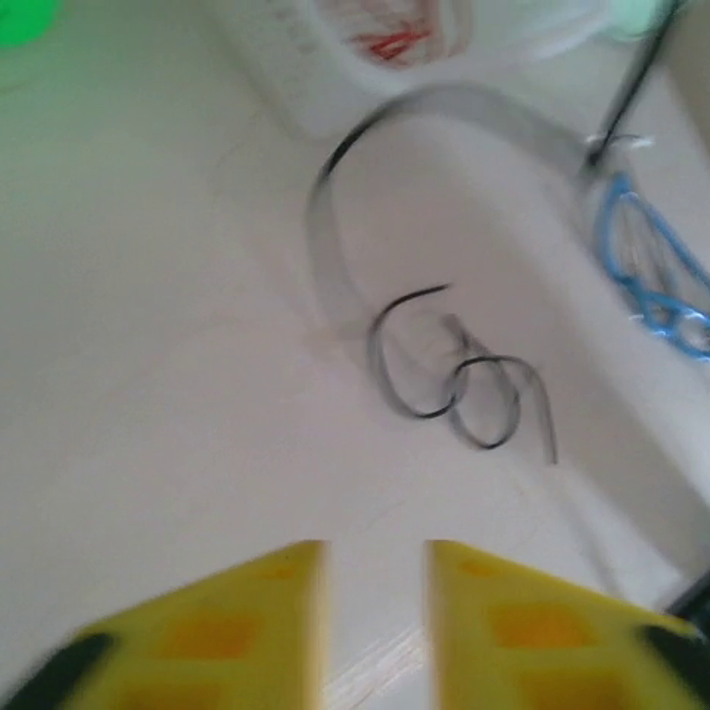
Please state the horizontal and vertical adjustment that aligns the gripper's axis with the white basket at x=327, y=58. left 2.2 centimeters and up 8.0 centimeters
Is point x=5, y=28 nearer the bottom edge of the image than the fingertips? no
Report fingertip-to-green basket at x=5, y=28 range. 31.8 centimeters
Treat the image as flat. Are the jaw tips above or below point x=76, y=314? below
